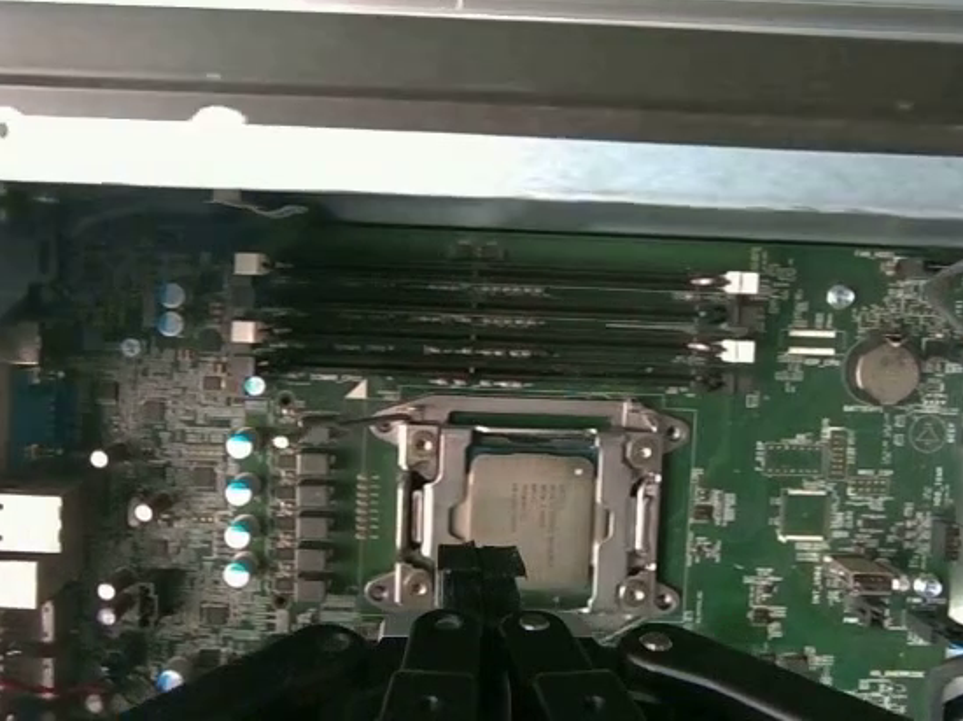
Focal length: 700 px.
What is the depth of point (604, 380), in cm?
22.6
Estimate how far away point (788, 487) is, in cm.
23.0
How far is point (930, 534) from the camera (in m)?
0.23
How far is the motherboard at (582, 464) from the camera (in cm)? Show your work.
Actual span ≈ 28.9 cm
Endpoints: (82, 462), (954, 467)
Span in the image = √((954 − 82)² + (467 − 462)²) = 872 px
Distance from the camera = focal length × actual span / span in the image = 700 × 28.9 / 872 = 23.2 cm
